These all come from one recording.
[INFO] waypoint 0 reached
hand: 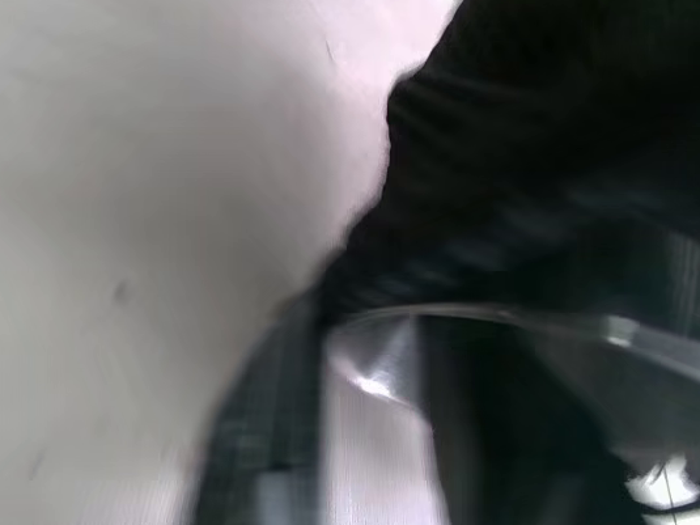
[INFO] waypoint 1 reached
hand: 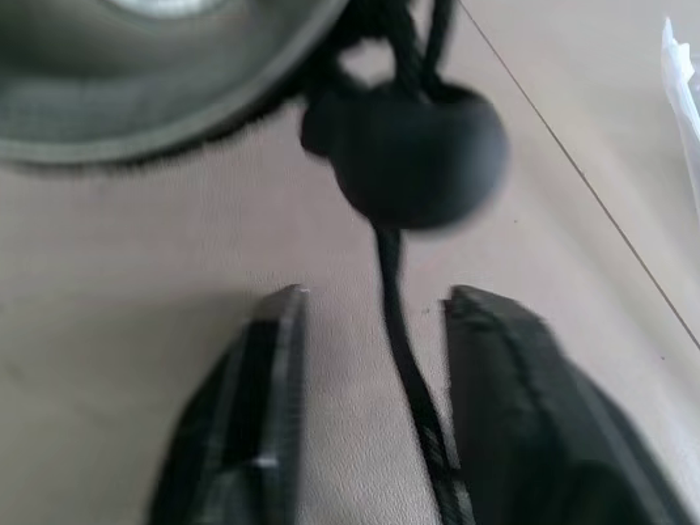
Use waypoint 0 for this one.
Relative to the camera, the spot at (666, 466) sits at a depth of 6.9 cm.
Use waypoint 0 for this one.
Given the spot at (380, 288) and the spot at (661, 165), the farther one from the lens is the spot at (380, 288).
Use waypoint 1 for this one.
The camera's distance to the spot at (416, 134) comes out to 6.6 cm.
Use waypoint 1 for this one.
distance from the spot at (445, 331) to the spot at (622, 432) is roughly 3.1 cm
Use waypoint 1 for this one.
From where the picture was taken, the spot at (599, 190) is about 17.9 cm away.
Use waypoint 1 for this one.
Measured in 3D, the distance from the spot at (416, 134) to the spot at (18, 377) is 7.5 cm.
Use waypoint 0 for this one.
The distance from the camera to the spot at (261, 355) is 7.6 cm.
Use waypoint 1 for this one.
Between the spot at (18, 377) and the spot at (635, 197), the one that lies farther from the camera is the spot at (635, 197).
